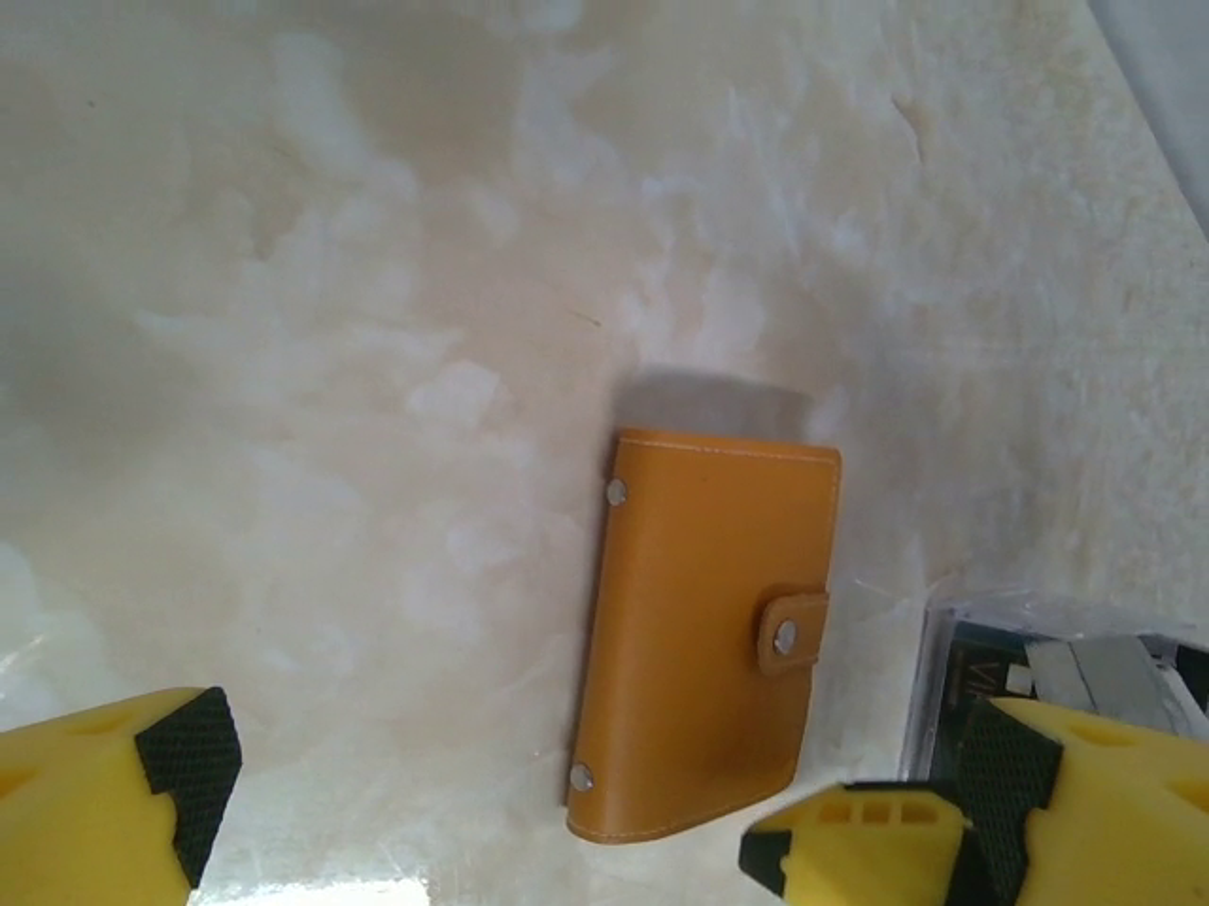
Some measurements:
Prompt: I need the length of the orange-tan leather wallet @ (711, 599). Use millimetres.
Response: Estimated 105 millimetres.

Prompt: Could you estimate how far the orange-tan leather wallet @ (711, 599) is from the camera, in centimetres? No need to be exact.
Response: 19 centimetres, roughly.

